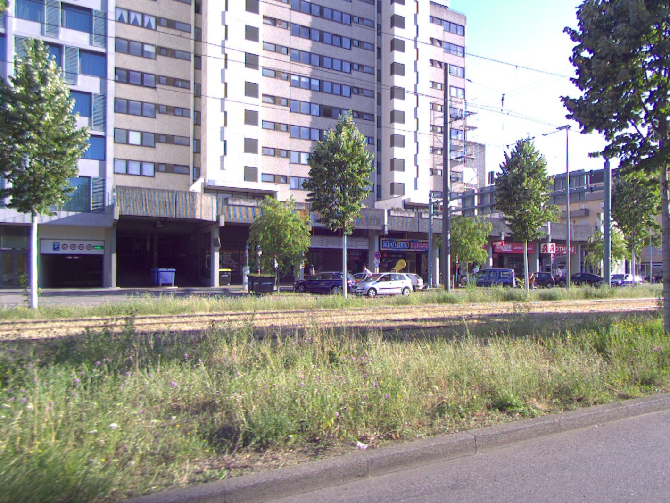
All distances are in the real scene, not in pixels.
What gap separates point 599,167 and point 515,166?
24.3ft

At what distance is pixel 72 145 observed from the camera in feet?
43.3

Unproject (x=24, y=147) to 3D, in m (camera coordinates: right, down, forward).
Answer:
(-8.08, -2.60, 12.06)

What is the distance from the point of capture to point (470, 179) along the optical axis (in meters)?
62.4

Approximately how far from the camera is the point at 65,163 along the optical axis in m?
14.2

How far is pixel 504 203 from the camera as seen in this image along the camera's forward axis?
21.9 metres

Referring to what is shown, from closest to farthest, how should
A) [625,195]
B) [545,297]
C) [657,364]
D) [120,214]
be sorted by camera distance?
[657,364] < [545,297] < [625,195] < [120,214]

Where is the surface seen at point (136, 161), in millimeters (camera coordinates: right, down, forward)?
(-18961, -8310, 44492)

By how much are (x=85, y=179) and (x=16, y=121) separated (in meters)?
21.6

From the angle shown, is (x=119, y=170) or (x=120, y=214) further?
(x=119, y=170)

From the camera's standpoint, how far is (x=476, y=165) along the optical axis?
246ft

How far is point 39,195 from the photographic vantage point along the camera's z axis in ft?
41.9

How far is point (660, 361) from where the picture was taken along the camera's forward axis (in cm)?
616

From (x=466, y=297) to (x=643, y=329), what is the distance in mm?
11098

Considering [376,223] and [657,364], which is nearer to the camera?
[657,364]

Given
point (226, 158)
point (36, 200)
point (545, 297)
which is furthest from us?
point (226, 158)

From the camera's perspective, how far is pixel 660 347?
655 cm

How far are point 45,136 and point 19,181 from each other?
4.61 feet

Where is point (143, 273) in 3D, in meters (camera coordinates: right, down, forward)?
(-17.10, 1.91, 41.28)

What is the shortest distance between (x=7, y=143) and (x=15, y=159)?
46 centimetres

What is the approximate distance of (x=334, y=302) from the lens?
51.2 ft

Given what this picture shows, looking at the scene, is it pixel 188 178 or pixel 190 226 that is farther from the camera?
pixel 188 178

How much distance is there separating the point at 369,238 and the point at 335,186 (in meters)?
26.9
